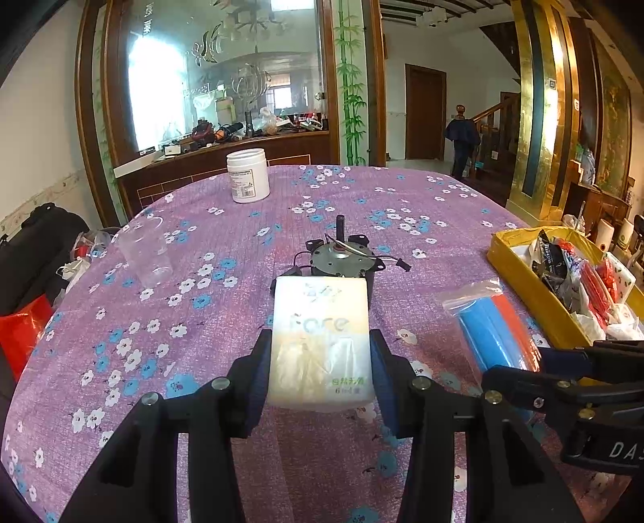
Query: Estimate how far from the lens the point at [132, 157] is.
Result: 105.1 cm.
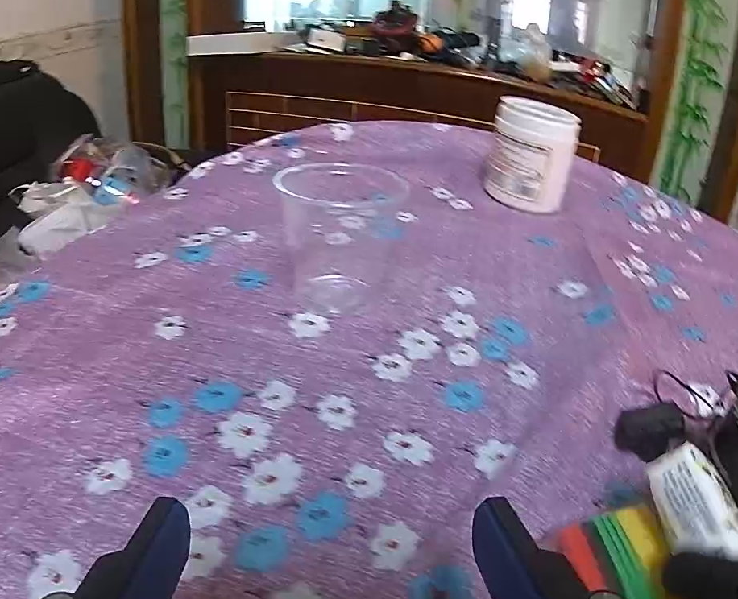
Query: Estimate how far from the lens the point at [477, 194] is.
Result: 50.9 cm.
